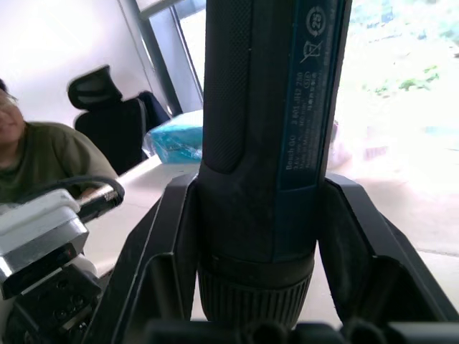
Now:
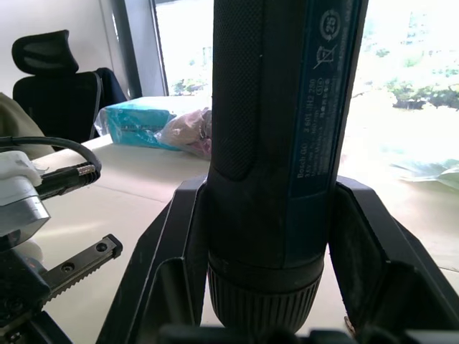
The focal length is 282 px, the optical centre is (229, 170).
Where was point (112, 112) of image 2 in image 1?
[156, 136]
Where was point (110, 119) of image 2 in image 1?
[156, 142]
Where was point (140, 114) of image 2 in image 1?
[181, 133]
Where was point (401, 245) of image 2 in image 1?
on the gripper
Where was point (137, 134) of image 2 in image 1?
[181, 152]
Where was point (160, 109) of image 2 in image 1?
[197, 126]
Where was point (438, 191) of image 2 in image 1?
out of view
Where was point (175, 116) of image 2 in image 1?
hidden
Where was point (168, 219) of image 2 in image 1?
on the gripper
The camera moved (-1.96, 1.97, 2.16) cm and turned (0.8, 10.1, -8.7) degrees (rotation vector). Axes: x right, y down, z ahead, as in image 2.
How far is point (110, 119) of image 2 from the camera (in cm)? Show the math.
In image 1: (156, 142)
Lens distortion: small
With the camera's turn undone = (156, 142) rotated by (-0.8, -10.1, 8.7) degrees = (105, 129)
Shift in y = 129 - 119 = 10 px
Pixels from centre = 129 - 170 = -41 px
Depth = (focal length · move down - pixels from centre · move ahead) / shift = (282 · 1.97 - (-41) · 2.16) / 10 = (555.54 - (-88.56)) / 10 = 644.1 / 10 = 64.4 cm
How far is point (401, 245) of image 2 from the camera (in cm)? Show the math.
In image 1: it moves with the camera, so can't triangulate
Estimated depth ≈ 6.2 cm
